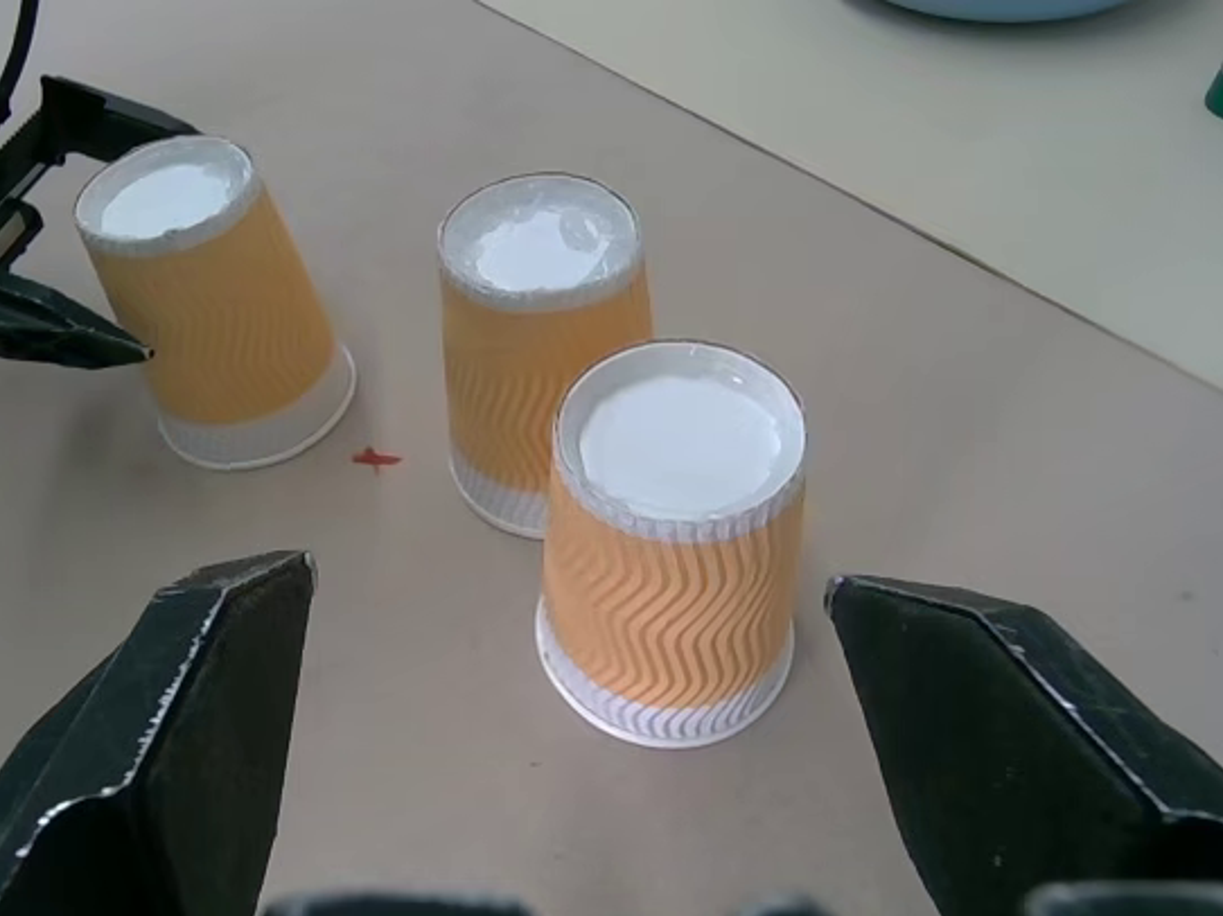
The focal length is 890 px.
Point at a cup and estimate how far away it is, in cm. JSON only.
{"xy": [678, 495], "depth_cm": 18.5}
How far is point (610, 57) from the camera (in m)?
0.465
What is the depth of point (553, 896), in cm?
21.7
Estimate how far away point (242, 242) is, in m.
0.257
